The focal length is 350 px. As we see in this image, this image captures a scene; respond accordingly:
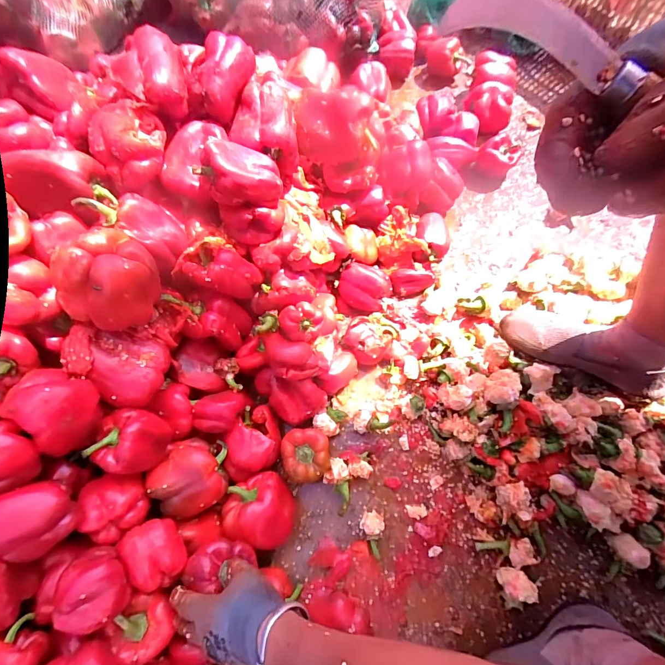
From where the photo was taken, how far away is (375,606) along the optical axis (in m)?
0.49

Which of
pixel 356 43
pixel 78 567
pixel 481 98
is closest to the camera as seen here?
pixel 78 567

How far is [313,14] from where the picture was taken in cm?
81.4

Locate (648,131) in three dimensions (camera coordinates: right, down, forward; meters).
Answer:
(0.141, -0.089, 0.157)

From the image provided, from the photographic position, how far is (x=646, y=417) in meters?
0.51

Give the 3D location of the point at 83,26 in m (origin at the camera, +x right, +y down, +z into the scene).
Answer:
(-0.696, -0.854, 1.005)

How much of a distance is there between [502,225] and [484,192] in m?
0.10

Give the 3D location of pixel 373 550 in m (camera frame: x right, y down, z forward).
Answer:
(0.060, 0.321, 0.512)

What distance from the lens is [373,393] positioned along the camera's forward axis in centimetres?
62.2

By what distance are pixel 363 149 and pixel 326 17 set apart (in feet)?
1.62

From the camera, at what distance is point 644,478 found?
493 millimetres

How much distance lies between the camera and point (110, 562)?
39.3cm

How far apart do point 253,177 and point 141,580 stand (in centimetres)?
50.7

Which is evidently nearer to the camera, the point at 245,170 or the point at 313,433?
the point at 245,170

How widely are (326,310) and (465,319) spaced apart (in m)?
0.26

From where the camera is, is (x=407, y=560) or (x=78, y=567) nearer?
(x=78, y=567)

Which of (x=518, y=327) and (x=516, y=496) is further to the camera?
(x=518, y=327)

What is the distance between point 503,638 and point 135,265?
68.0cm

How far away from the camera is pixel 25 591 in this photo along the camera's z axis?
0.39 metres

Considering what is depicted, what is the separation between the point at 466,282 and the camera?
69.2 centimetres

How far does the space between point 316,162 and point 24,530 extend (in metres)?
0.62

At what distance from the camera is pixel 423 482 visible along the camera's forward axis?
557mm

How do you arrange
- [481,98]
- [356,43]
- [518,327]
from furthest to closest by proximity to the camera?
1. [356,43]
2. [481,98]
3. [518,327]
